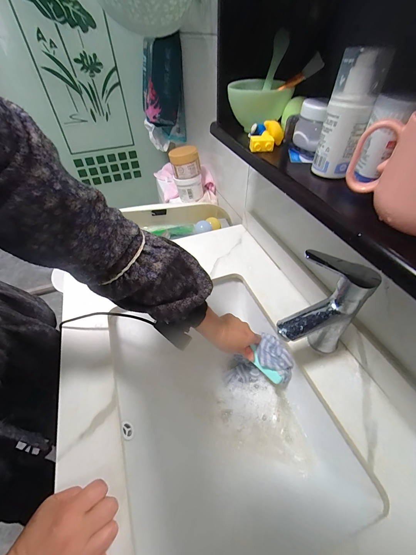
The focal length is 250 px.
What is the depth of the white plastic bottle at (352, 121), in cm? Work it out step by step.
Endpoints: (371, 47), (327, 178)
Actual span ~ 14.7 cm
Span in the image = sqrt((371 - 327)**2 + (178 - 47)**2) = 138 px
Distance from the camera = focal length * actual span / span in the image = 250 * 14.7 / 138 = 26.6 cm
